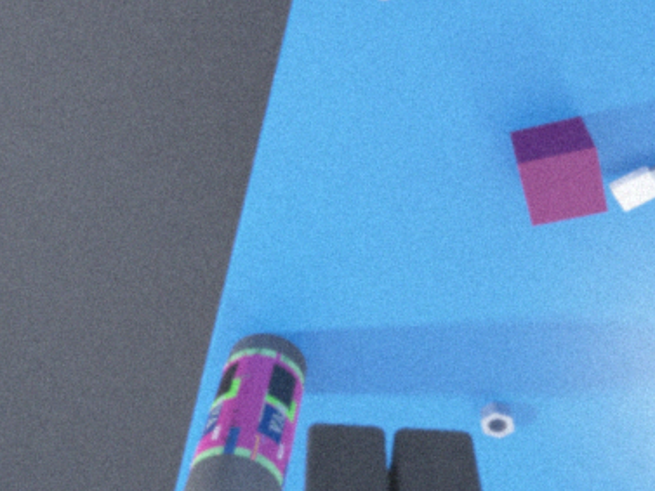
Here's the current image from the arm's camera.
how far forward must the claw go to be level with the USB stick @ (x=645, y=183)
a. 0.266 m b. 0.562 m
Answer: a.
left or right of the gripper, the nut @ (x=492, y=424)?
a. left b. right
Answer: b.
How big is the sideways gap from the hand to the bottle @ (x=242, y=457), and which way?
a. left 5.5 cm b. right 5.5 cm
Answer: a.
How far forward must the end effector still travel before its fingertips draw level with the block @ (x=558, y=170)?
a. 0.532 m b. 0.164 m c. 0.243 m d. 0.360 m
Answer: c.
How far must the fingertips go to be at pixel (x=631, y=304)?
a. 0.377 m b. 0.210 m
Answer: a.
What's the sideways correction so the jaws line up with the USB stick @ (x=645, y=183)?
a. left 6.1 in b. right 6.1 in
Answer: b.
